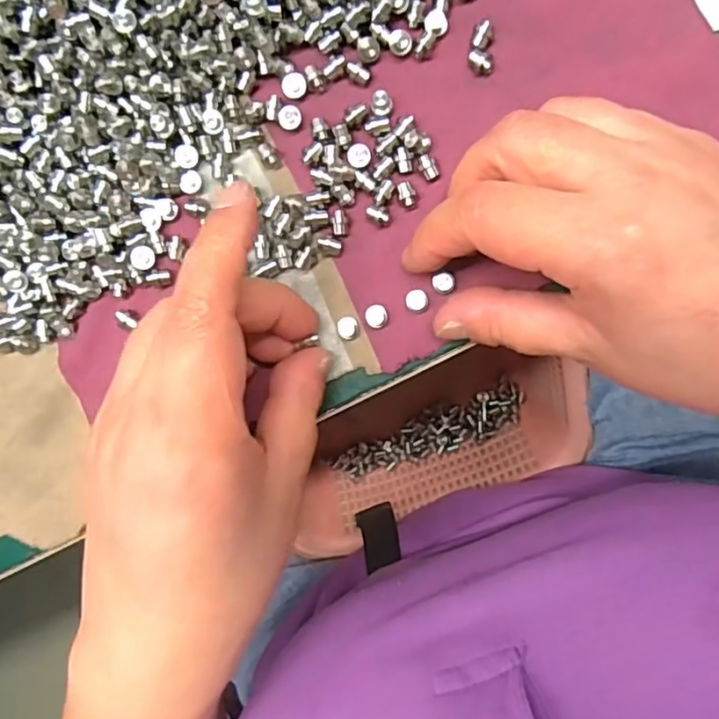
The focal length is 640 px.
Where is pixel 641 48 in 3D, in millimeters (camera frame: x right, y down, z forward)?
(95, -105, 215)

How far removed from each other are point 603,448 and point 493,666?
0.227 metres

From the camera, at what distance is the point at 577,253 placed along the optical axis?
0.549 ft

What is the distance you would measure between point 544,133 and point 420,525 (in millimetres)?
271

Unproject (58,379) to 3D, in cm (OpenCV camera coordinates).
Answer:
(-11.3, 0.7, 23.9)

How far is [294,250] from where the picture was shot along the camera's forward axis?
0.756ft

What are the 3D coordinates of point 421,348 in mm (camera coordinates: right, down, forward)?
(22, -4, 230)

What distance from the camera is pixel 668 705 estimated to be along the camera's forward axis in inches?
7.05

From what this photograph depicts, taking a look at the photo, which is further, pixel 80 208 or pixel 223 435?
pixel 80 208

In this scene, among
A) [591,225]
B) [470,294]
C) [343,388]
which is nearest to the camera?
[591,225]

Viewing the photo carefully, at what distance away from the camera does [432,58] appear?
8.89 inches

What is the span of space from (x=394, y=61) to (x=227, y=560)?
0.579ft

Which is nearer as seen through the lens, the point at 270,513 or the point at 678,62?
the point at 270,513

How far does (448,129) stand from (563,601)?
0.167m

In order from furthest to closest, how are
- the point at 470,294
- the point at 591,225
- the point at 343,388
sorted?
the point at 343,388 > the point at 470,294 > the point at 591,225

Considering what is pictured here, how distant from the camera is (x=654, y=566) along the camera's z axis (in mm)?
209

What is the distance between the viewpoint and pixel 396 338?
0.232 m

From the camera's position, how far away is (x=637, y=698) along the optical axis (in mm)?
183

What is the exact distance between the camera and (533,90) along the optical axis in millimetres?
222

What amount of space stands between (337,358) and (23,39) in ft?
0.503

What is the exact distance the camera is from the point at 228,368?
168 millimetres

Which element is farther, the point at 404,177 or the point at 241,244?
the point at 404,177

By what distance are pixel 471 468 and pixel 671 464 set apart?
5.27 inches
